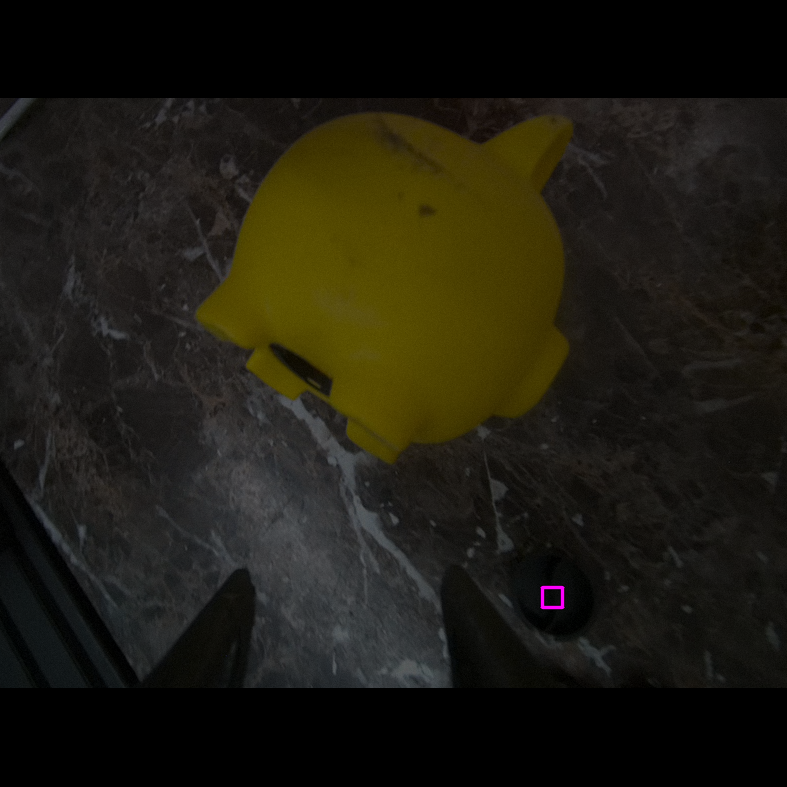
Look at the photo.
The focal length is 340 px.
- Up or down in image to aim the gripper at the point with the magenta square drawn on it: Down
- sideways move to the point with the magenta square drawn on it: Right by 3.6 inches
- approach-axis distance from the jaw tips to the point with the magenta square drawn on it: 1.4 inches
